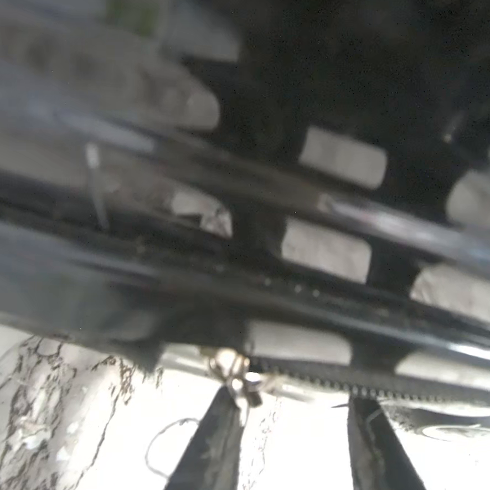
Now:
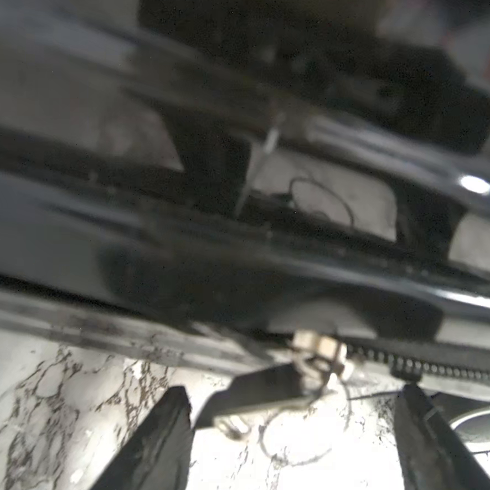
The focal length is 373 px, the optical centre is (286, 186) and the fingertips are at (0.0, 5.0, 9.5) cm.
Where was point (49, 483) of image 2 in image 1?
[47, 432]
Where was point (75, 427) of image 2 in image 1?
[72, 383]
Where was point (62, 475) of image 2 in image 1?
[59, 425]
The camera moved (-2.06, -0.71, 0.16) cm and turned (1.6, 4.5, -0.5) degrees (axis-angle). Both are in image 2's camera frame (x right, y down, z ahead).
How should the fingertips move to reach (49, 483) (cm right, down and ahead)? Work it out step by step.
In image 1: (47, 432)
Lens distortion: small
Without the rotation = (47, 432) rotated by (-1.6, -4.5, 0.5) degrees = (-4, 460)
Disparity in x = -4 - 49 = -53 px
Pixels from centre = -4 - 286 = -290 px
Depth = (focal length * move right - pixels from centre * move ahead) / disparity = (373 * (-2.06) - (-290) * 0.16) / (-53) = (-768.38 - (-46.4)) / (-53) = -721.98 / (-53) = 13.6 cm
Right of the camera ~ -8.7 cm
Down from the camera ~ 10.2 cm
From the fingertips = (right, down, depth) - fingertips = (-8.7, 10.2, 13.6) - (0.0, 5.0, 9.5) = (-8.7, 5.2, 4.1) cm
Is that point where the fingertips would close? no
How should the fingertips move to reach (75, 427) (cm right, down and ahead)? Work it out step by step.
In image 1: (72, 383)
Lens distortion: small
Without the rotation = (72, 383) rotated by (-1.6, -4.5, 0.5) degrees = (25, 405)
Disparity in x = 25 - 75 = -50 px
Pixels from centre = 25 - 286 = -261 px
Depth = (focal length * move right - pixels from centre * move ahead) / disparity = (373 * (-2.06) - (-261) * 0.16) / (-50) = (-768.38 - (-41.76)) / (-50) = -726.62 / (-50) = 14.5 cm
Right of the camera ~ -8.2 cm
Down from the camera ~ 8.8 cm
From the fingertips = (right, down, depth) - fingertips = (-8.2, 8.8, 14.5) - (0.0, 5.0, 9.5) = (-8.2, 3.8, 5.0) cm
Is that point where the fingertips would close? no
